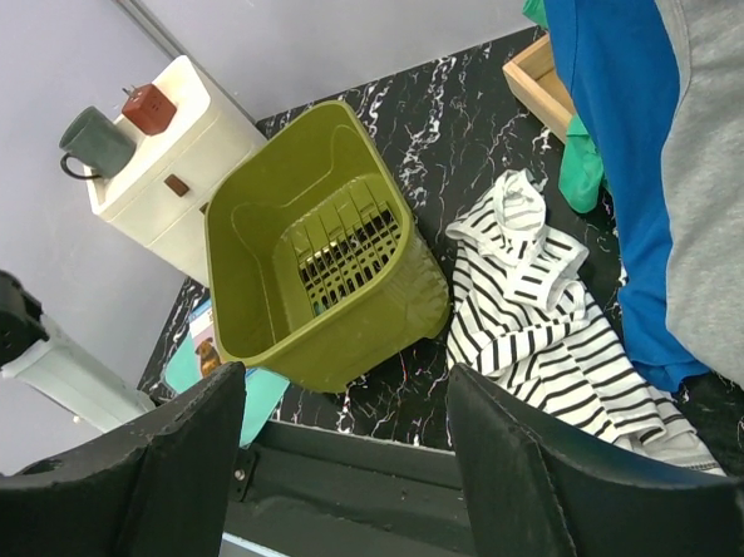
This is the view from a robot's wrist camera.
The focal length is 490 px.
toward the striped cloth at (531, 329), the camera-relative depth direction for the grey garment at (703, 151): farther
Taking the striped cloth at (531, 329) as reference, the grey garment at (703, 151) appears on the right side in the photo.
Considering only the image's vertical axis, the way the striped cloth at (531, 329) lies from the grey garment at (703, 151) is down.
